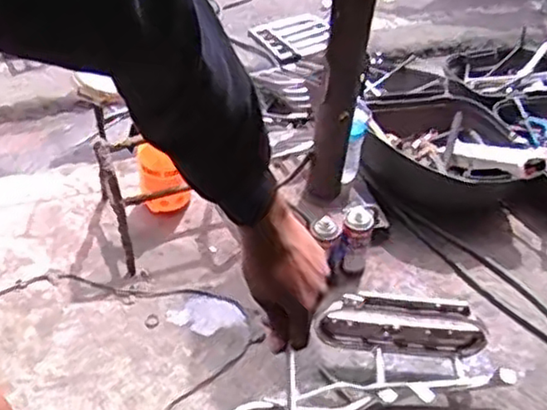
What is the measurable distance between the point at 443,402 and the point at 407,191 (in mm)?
548

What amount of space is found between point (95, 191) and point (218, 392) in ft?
2.289

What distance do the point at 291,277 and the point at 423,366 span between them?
842mm

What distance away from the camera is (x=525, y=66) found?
2.234 m

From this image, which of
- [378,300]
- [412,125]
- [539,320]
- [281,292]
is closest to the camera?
[281,292]

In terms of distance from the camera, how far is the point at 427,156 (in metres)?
1.818

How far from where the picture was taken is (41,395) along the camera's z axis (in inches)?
52.03

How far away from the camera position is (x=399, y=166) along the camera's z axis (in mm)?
1693

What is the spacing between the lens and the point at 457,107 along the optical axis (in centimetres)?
191.1

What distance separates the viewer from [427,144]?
73.41 inches

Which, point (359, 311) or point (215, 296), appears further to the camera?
point (215, 296)

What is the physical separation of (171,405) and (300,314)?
773mm

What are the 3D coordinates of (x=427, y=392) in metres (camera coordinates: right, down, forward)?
(0.278, 0.340, 1.281)

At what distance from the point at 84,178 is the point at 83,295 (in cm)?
41.2

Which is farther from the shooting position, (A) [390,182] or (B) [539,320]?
(A) [390,182]

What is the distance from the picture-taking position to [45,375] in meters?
1.365

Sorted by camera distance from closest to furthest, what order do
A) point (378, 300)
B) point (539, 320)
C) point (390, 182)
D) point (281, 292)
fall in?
point (281, 292) → point (378, 300) → point (539, 320) → point (390, 182)

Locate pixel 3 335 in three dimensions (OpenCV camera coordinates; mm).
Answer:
(-592, 287, 1435)

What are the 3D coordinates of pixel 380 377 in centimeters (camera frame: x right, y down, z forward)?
(20.6, 33.5, 136.4)

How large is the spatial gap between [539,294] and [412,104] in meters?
0.672

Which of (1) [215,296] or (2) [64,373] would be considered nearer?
(2) [64,373]

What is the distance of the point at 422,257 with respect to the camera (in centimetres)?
164.9

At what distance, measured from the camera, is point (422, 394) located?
1.282m
